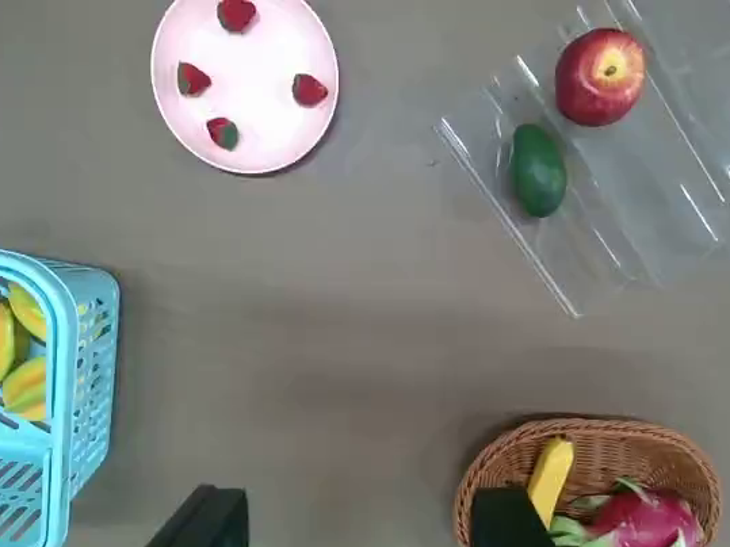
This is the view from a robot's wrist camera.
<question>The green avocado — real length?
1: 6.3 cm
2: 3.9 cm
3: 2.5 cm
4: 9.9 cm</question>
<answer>4: 9.9 cm</answer>
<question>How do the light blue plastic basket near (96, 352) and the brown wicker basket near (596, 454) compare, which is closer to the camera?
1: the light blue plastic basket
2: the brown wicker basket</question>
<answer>1: the light blue plastic basket</answer>
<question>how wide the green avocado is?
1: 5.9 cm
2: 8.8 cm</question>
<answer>1: 5.9 cm</answer>
